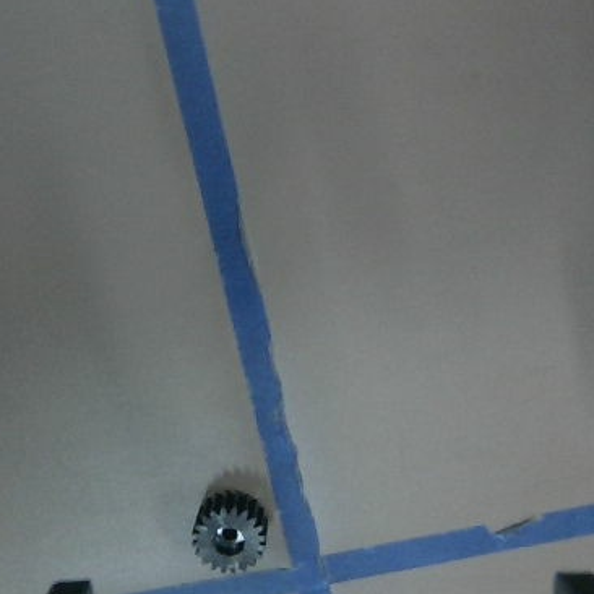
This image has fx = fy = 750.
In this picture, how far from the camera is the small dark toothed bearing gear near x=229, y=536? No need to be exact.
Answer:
I'd estimate 0.22 metres.
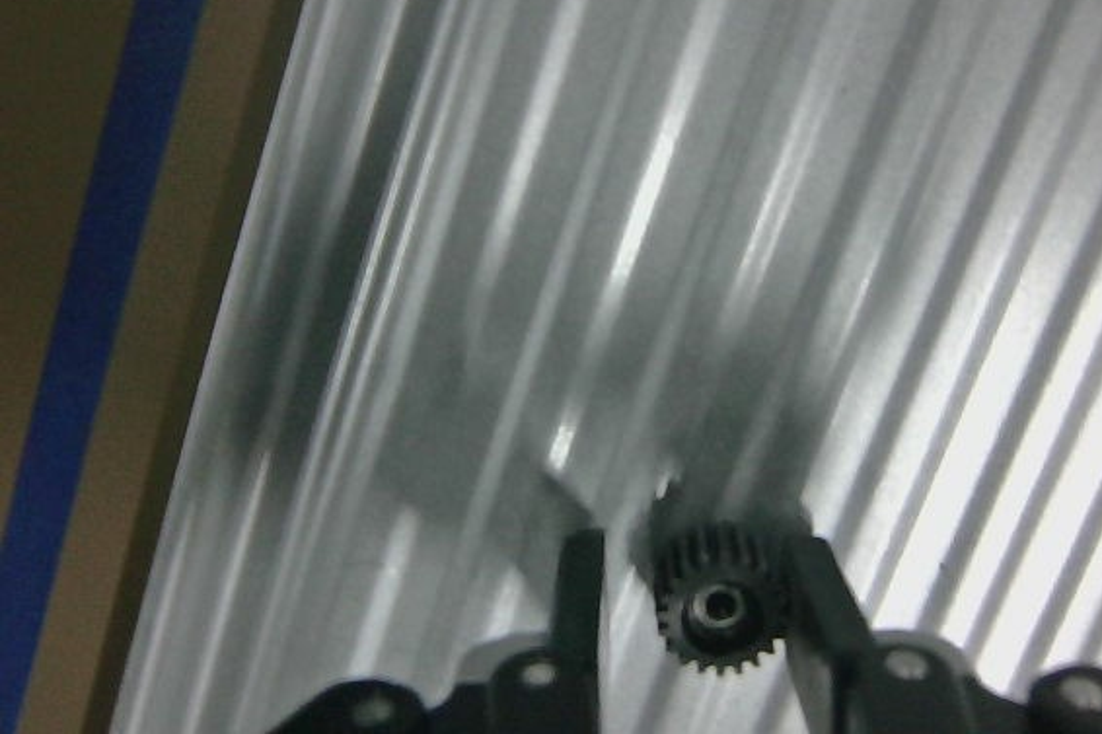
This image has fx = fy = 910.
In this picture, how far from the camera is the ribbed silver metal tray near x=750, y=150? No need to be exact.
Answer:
I'd estimate 0.14 metres.
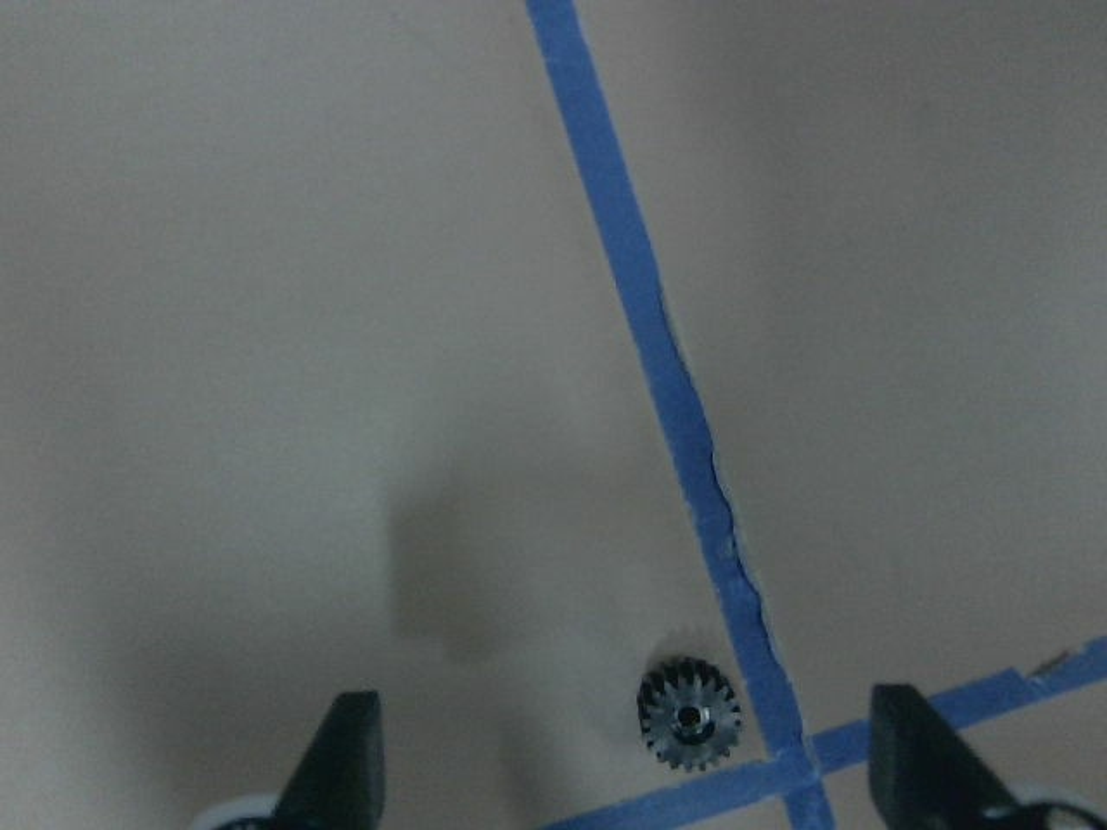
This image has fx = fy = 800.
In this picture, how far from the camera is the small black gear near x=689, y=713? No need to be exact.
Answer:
I'd estimate 0.18 metres.
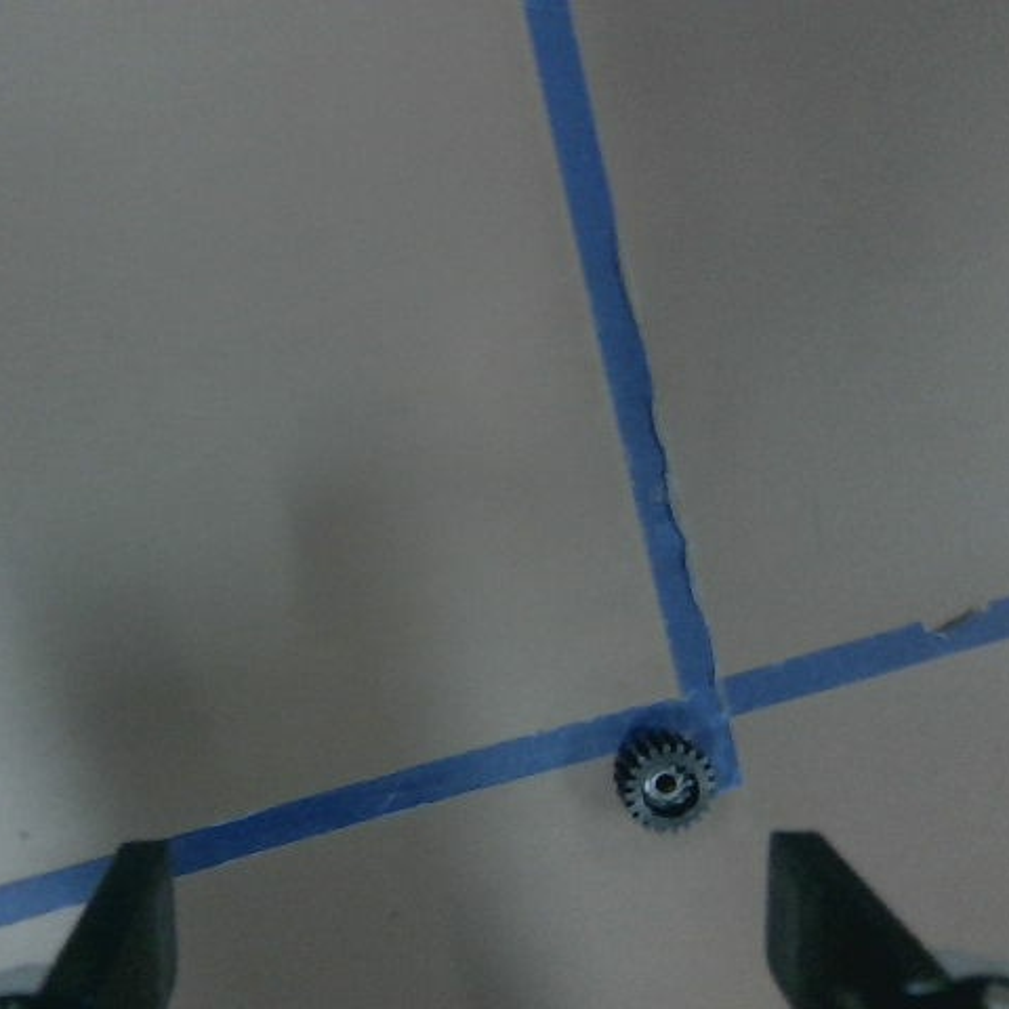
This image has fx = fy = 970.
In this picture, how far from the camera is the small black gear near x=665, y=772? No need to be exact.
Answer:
I'd estimate 0.23 metres.
